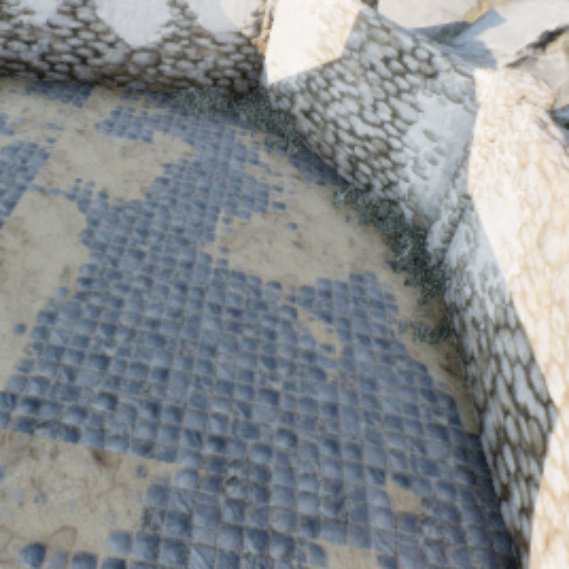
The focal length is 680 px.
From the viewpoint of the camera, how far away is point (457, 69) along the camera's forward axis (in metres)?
9.93

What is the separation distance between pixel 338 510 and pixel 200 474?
56.0 inches

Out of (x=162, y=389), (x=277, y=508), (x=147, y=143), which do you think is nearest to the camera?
(x=277, y=508)

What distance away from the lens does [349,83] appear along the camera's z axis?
1178 cm

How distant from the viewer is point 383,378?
8.95 metres

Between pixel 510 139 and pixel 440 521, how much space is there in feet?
15.1

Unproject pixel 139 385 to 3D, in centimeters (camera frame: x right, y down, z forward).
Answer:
(-167, 107, 793)

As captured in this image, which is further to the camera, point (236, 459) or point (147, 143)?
point (147, 143)

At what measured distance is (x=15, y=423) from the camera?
7.19 metres

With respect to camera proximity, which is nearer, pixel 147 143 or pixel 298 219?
pixel 298 219

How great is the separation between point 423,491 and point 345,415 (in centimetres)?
112

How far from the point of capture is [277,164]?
40.5 ft

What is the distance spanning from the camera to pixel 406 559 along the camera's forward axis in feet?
23.8

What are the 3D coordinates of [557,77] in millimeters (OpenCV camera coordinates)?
(4246, -3283, 10530)

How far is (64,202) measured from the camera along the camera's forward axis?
1003cm

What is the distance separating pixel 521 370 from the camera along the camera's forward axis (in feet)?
25.9

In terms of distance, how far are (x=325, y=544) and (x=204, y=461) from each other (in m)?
1.39

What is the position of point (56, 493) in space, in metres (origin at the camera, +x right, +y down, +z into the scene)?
(-2.18, 1.89, 6.78)

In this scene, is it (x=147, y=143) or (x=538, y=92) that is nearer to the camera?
(x=538, y=92)

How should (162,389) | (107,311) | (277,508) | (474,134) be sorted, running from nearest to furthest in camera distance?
(277,508) → (162,389) → (107,311) → (474,134)

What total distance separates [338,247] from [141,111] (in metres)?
4.92

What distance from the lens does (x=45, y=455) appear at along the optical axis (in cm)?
703

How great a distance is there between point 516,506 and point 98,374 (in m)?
4.58
